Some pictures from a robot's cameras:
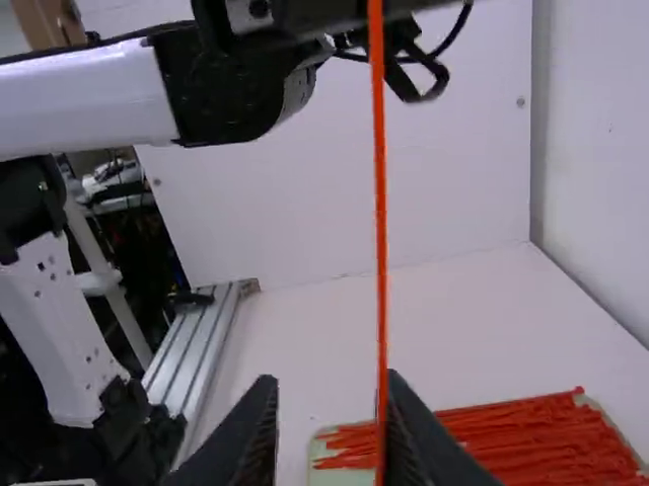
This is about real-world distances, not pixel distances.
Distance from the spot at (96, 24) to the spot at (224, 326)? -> Approx. 0.584 m.
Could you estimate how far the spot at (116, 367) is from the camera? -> Approx. 0.413 m.
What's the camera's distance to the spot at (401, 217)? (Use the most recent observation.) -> Approx. 0.841 m.
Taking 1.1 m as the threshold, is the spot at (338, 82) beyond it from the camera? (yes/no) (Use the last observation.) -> No.
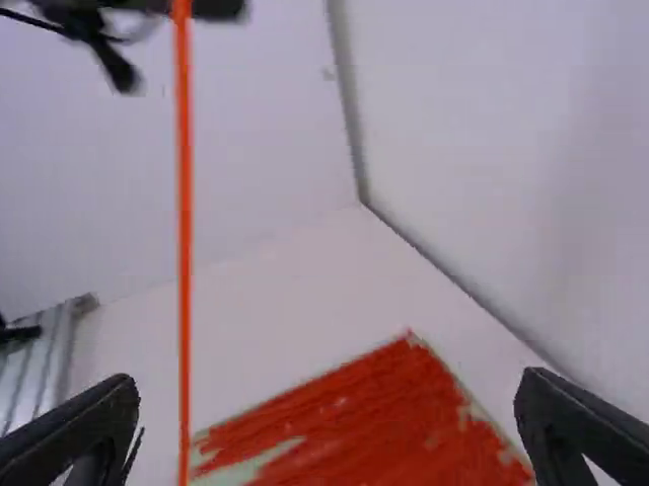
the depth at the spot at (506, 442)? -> Approx. 0.459 m.
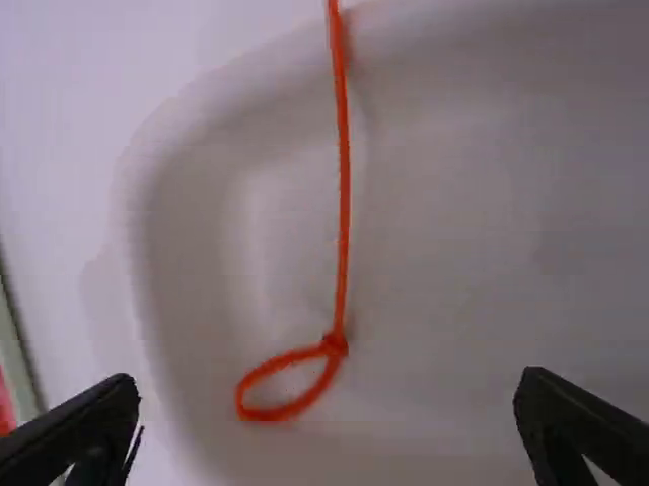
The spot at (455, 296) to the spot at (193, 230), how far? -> Approx. 0.095 m.
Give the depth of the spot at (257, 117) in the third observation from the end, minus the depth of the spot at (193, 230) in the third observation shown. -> 0.050 m.
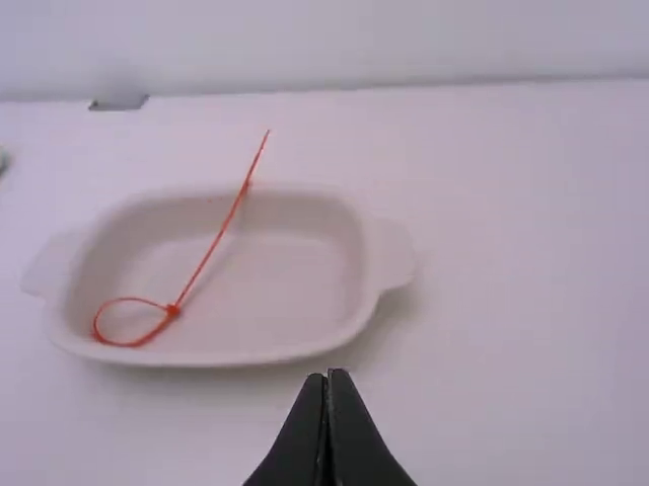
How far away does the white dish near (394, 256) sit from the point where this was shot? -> Approx. 0.258 m.
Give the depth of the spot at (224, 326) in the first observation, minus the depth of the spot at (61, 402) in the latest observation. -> 0.541 m.
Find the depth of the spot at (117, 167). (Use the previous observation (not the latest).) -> Approx. 0.185 m.
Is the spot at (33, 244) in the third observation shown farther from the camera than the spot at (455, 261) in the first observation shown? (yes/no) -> No.
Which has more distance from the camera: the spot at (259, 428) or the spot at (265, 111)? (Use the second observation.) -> The spot at (265, 111).
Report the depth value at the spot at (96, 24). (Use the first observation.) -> Approx. 0.685 m.
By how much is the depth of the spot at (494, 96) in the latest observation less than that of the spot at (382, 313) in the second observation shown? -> 0.187 m.
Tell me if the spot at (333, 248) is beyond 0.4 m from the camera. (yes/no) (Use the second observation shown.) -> Yes.
